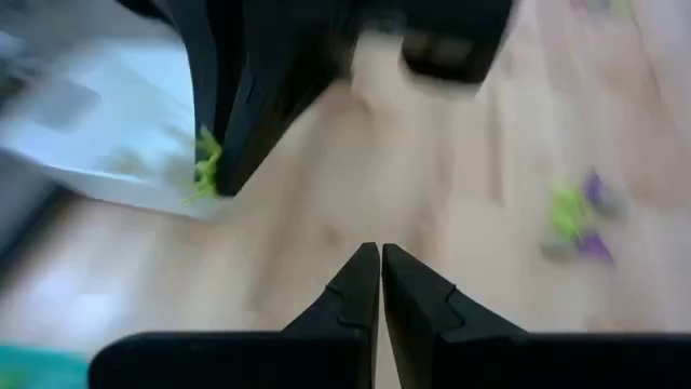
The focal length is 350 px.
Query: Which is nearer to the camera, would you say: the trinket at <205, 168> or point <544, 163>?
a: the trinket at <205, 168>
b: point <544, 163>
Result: a
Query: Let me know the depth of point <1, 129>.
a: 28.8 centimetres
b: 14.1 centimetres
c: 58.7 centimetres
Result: a
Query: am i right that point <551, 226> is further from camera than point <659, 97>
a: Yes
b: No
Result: b
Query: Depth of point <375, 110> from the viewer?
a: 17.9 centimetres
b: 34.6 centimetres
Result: b
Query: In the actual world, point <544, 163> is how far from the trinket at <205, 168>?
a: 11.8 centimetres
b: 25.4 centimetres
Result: b
